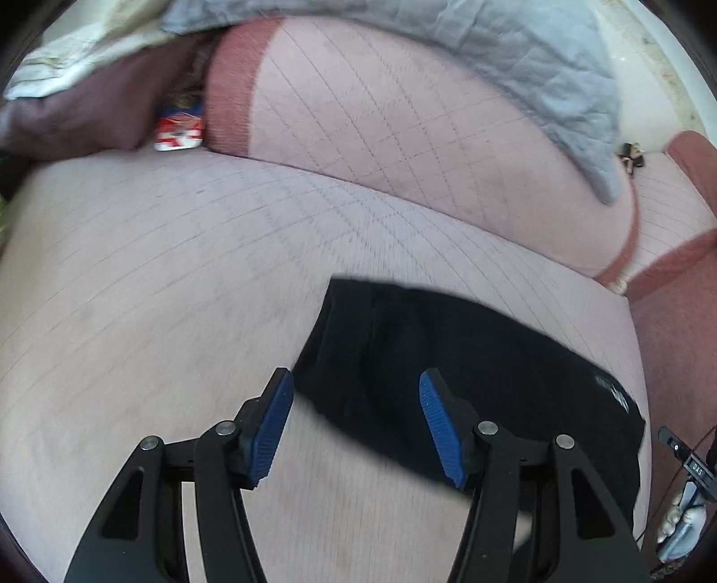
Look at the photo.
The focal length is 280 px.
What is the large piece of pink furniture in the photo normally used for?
sitting on
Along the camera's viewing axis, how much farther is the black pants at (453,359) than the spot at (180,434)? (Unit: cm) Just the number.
6.7
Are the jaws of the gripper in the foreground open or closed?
open
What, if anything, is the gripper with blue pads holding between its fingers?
The gripper isn't holding anything between its fingers.
